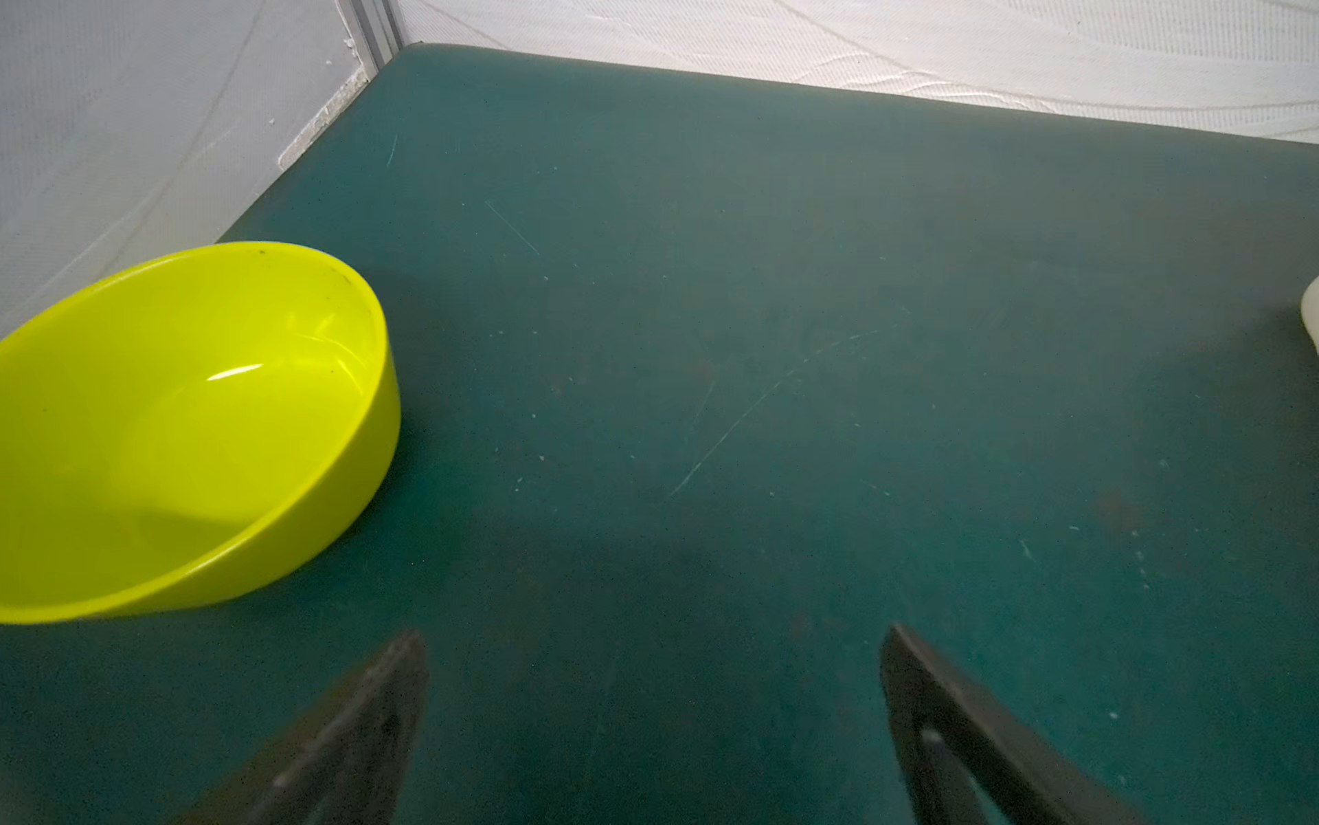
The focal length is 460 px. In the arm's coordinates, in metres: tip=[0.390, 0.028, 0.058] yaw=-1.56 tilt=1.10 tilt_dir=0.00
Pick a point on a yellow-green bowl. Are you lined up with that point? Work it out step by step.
Yellow-green bowl: pixel (180, 429)
Spot straight below the gripper: (648, 689)
Gap right in the image ≈ -0.170 m
Gap up in the image ≈ 0.076 m
Image right, in the arm's axes = (cos(yaw), sin(yaw)) = (cos(-1.56), sin(-1.56)) = (0.011, -1.000)
Image up, in the arm's axes = (-sin(yaw), cos(yaw)) = (1.000, 0.011)
Move = gap right × image right + gap up × image up = -0.170 × (0.011, -1.000) + 0.076 × (1.000, 0.011) = (0.074, 0.171) m
Target = tip + move = (0.390, 0.028) + (0.074, 0.171) = (0.464, 0.199) m
Distance to move = √(0.074² + 0.171²) = 0.186 m
Lined up (within 0.02 m)? 0.186 ≥ 0.02, so no
